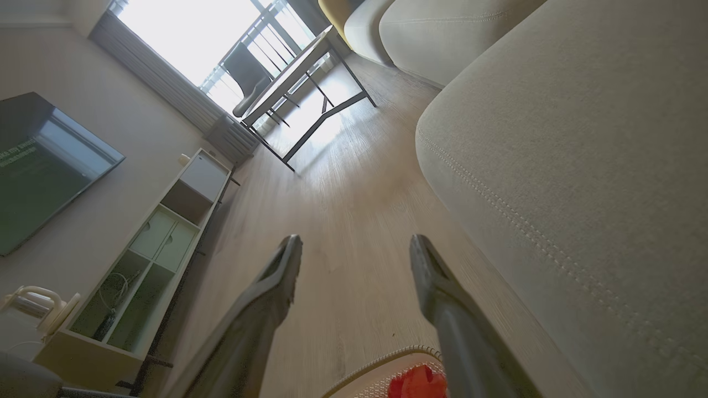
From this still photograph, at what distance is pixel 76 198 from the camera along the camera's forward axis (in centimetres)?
179.4

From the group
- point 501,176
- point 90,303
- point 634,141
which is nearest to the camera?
point 634,141

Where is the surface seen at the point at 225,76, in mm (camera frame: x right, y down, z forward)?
(-1607, -1536, 3408)

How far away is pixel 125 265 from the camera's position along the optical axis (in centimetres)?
150.9

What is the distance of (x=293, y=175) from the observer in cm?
183.5

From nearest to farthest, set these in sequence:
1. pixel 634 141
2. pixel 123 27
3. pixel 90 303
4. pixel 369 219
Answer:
pixel 634 141 → pixel 369 219 → pixel 90 303 → pixel 123 27

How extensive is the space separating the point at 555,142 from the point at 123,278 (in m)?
2.031

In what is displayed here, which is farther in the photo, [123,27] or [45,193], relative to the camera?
[123,27]

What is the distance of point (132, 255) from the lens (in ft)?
4.913

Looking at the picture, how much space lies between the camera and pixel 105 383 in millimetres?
1248

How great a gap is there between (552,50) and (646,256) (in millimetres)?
249

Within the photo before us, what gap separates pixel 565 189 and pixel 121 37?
4.278 metres

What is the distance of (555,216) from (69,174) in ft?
8.837

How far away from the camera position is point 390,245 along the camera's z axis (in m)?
0.818

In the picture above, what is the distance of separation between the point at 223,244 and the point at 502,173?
6.668ft

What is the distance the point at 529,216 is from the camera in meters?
0.235

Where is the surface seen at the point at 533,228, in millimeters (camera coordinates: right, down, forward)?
(155, 27, 232)

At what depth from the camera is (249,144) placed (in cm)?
342.8

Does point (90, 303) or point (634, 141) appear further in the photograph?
point (90, 303)

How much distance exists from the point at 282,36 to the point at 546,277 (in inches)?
155.29

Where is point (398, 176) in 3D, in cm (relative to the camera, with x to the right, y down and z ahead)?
(16.8, -7.8, 101.2)

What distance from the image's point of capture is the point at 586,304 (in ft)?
0.628

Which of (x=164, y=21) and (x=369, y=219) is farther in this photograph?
(x=164, y=21)
